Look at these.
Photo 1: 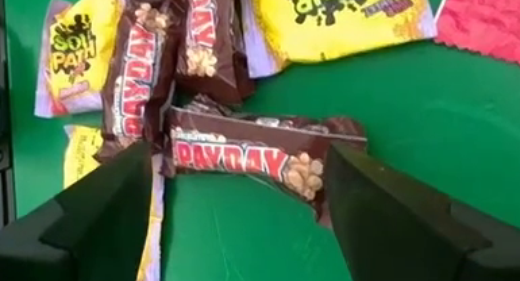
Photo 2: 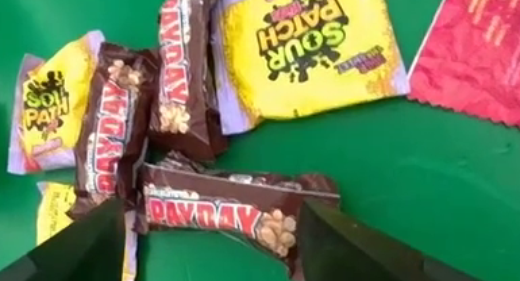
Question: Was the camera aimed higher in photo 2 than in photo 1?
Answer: yes

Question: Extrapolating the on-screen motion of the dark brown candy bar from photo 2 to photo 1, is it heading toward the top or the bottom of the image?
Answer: the top

